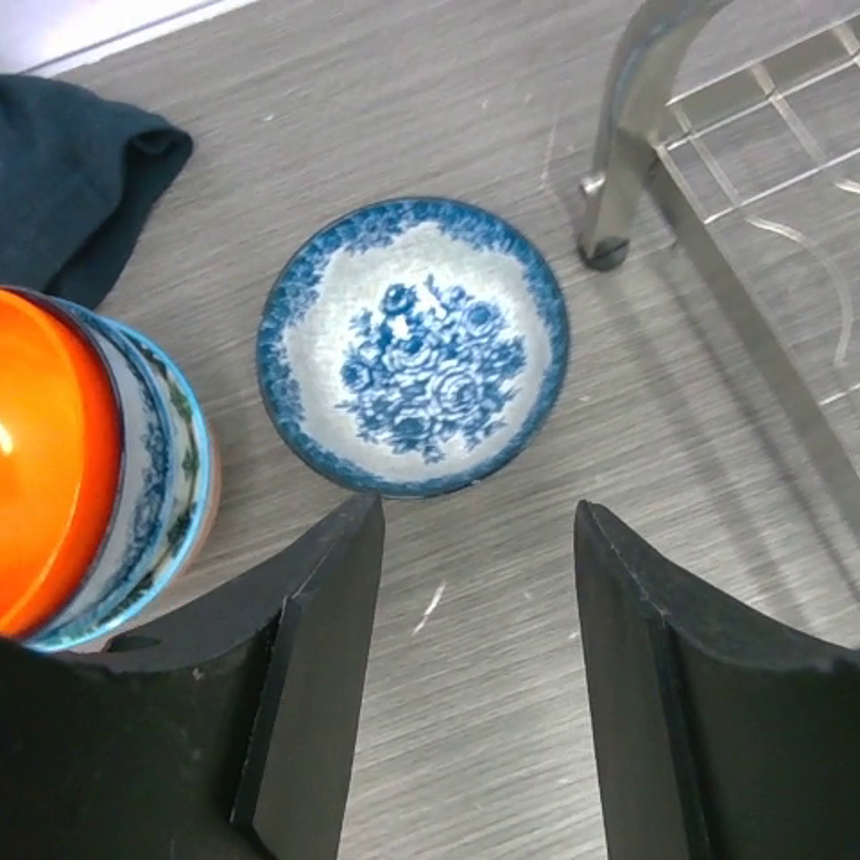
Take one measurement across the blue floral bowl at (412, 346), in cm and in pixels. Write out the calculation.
Real size ~ 11.7 cm
Opposite edges: (257, 347), (567, 347)
Apparent size = 567 - 257 = 310 px
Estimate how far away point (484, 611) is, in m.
0.296
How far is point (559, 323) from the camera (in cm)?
25.8
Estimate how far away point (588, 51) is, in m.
0.345
